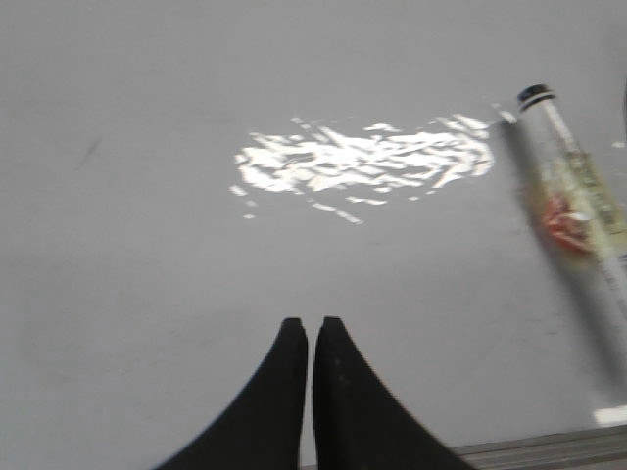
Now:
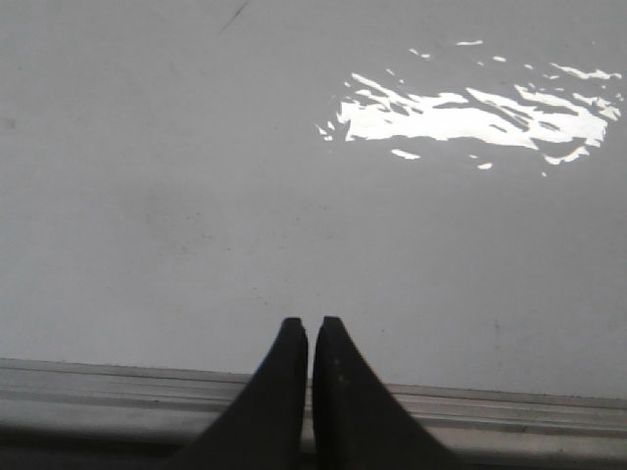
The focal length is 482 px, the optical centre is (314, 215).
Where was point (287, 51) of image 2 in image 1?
[145, 176]
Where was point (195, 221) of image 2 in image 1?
[68, 349]
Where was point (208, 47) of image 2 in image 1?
[69, 181]
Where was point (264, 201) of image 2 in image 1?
[134, 318]
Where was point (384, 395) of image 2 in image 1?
on the gripper
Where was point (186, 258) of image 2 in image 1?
[62, 387]
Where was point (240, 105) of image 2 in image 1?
[104, 231]
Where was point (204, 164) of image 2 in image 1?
[73, 292]
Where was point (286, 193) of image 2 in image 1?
[156, 307]
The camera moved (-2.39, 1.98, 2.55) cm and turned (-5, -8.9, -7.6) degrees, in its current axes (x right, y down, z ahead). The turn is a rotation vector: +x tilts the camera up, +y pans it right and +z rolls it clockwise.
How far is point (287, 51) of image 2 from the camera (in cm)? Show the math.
Same point in image 1: (145, 176)
Lens distortion: small
Corrected for the turn = (145, 176) rotated by (5, 8.9, 7.6) degrees = (233, 119)
Shift in y = 119 - 51 = 68 px
Pixels from centre = 119 - 215 = -96 px
Depth = (focal length · move down - pixels from centre · move ahead) / shift = (482 · 1.98 - (-96) · 2.55) / 68 = (954.36 - (-244.8)) / 68 = 1199.16 / 68 = 17.6 cm
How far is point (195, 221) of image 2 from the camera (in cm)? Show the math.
Same point in image 1: (68, 349)
Lens distortion: small
Corrected for the turn = (68, 349) rotated by (5, 8.9, 7.6) degrees = (148, 272)
Shift in y = 272 - 221 = 51 px
Pixels from centre = 272 - 215 = 57 px
Depth = (focal length · move down - pixels from centre · move ahead) / shift = (482 · 1.98 - 57 · 2.55) / 51 = (954.36 - 145.35) / 51 = 809.01 / 51 = 15.9 cm
